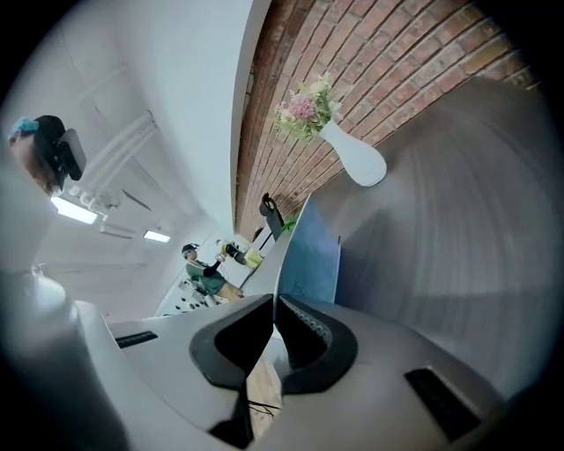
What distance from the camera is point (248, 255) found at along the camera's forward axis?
190.5 centimetres

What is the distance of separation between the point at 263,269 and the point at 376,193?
0.655 m

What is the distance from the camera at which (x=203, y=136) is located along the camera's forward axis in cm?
85.2

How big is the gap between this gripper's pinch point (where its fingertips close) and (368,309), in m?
0.138

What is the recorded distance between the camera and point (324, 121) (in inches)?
10.44

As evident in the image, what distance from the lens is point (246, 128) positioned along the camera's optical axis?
2.487 ft

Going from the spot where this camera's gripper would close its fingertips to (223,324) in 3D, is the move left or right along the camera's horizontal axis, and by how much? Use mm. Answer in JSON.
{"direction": "left", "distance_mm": 24}

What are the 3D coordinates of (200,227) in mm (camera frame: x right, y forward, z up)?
(-2624, 4032, 57)

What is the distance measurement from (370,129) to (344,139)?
1.021ft

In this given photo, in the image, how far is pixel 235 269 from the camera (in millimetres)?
4124

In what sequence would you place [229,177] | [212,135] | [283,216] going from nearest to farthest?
[212,135]
[229,177]
[283,216]

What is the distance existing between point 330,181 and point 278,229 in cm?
59.2

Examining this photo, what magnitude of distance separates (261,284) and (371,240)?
1.685ft

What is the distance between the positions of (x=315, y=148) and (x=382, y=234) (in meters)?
0.634

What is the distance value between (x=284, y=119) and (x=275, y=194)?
983 millimetres

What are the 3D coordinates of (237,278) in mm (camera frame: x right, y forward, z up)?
(-1386, 4114, -1622)

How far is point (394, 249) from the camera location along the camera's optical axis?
161 mm

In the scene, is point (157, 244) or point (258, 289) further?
point (157, 244)

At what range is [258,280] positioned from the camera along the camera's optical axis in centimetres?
66.3

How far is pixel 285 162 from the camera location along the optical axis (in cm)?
85.8

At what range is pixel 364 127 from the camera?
1.375 feet

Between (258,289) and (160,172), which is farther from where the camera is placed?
(160,172)

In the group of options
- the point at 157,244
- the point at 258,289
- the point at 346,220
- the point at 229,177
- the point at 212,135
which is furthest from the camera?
the point at 157,244

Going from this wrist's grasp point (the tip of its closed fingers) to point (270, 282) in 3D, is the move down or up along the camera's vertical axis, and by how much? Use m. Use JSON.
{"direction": "down", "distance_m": 0.161}

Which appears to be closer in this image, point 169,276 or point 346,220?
point 346,220

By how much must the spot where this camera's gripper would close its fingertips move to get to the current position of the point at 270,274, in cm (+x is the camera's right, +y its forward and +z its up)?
(-3.7, 47.3, -14.9)

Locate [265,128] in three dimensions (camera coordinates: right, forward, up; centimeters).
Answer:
(-8.6, 69.8, 62.1)
